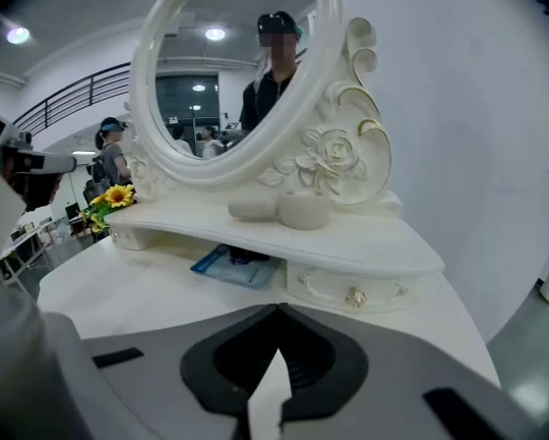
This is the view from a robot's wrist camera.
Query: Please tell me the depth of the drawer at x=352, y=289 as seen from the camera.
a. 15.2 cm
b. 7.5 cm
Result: a
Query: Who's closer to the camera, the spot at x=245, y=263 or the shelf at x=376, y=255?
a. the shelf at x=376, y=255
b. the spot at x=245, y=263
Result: a
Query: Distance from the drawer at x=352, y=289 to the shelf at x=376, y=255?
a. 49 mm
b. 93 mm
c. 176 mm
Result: a
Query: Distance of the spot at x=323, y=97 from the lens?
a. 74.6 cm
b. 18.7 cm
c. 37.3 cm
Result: b
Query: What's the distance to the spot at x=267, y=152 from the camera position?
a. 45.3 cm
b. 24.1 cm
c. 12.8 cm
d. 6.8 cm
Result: b
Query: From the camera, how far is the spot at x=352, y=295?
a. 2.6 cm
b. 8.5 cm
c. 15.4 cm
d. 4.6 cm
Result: c
